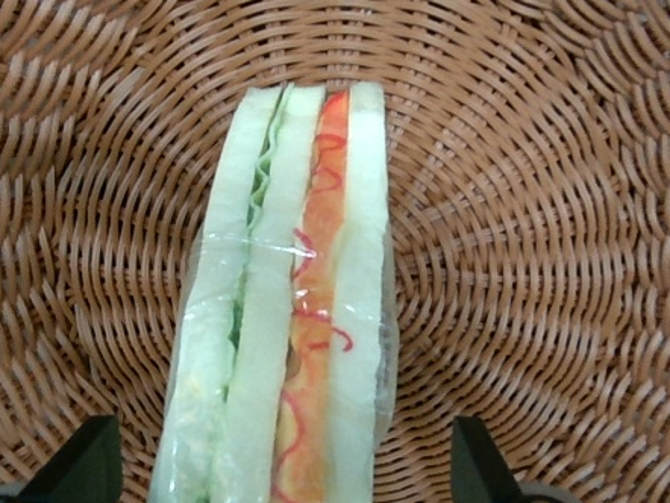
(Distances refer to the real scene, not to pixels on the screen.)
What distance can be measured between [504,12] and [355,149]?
3.09 inches

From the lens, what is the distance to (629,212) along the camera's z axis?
21.5 cm

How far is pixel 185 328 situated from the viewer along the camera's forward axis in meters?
0.15

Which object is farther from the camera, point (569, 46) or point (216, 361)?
point (569, 46)

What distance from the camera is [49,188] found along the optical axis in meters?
0.22

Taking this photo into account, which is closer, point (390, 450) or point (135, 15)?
point (135, 15)

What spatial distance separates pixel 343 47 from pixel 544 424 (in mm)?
164

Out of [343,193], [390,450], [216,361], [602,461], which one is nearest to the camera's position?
[216,361]

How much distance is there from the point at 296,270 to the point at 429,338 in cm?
9.4

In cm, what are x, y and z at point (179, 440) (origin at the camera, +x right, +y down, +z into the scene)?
(-3.5, 4.2, 13.1)

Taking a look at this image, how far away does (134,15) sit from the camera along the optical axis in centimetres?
19.6

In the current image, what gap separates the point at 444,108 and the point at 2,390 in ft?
0.61

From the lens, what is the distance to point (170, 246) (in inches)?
8.73

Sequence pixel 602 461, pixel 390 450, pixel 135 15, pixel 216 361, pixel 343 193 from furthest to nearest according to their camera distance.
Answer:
pixel 390 450 → pixel 602 461 → pixel 135 15 → pixel 343 193 → pixel 216 361

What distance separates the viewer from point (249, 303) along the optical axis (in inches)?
5.78

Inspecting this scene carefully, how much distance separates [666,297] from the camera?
0.21 m

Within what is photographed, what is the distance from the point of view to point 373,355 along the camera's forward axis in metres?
0.14

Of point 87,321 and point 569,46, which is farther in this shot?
point 87,321

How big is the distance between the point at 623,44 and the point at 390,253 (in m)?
0.10

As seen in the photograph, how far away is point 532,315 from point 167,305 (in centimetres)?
13.8

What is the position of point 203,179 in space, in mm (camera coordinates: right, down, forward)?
(-47, -26, 212)

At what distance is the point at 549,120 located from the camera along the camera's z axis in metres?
0.21

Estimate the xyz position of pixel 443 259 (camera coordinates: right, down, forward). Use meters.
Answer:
(0.040, 0.003, 0.219)
